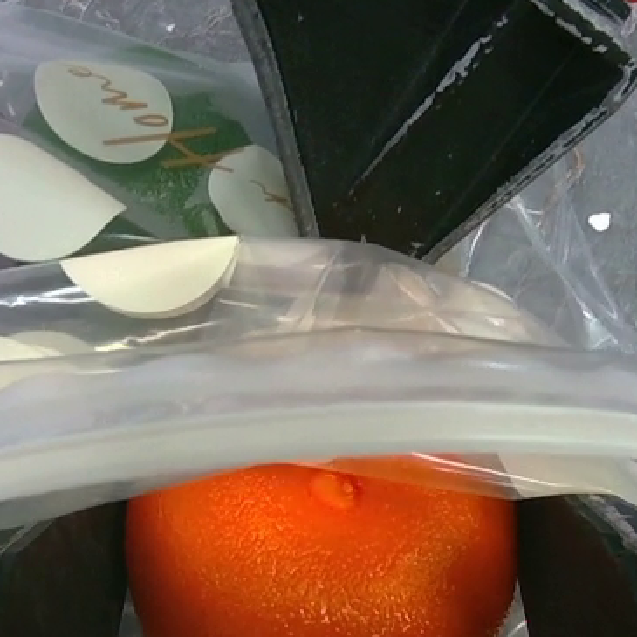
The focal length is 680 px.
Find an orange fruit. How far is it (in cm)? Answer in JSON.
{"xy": [327, 608], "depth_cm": 10.5}
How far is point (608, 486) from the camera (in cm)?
11.4
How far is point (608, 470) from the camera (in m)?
0.114
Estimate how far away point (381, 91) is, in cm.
11.5
